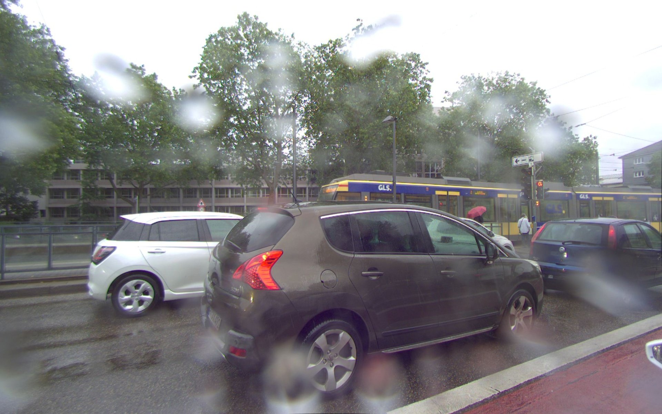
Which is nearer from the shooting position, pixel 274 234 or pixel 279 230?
pixel 274 234

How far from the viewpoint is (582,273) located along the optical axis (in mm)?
5889

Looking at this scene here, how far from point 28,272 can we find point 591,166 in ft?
270

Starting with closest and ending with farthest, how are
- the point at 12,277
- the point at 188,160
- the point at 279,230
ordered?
the point at 279,230
the point at 12,277
the point at 188,160

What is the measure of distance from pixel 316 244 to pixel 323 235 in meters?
0.12

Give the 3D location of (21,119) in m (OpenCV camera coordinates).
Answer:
(-22.22, -6.13, 24.19)

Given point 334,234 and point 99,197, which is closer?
point 334,234

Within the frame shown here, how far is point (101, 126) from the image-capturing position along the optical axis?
4776 cm

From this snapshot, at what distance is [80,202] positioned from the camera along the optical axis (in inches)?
2281

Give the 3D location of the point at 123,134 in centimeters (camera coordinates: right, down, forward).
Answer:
(-2645, -911, 4269)

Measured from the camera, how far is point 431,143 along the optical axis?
48.3m

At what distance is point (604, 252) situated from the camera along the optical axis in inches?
227

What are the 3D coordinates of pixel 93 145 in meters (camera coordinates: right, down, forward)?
(-28.90, -7.46, 40.81)

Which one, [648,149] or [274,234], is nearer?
[274,234]

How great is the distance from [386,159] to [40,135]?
29.6m

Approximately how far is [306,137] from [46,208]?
158ft

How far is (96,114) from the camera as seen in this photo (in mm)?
41300

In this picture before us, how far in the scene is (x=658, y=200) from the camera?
21.7m

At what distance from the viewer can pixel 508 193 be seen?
18431mm

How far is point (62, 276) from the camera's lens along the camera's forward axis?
6.78 metres

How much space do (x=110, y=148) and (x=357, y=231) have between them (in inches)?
1964

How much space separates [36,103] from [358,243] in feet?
114

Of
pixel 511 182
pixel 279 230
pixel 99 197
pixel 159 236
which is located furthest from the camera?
pixel 99 197
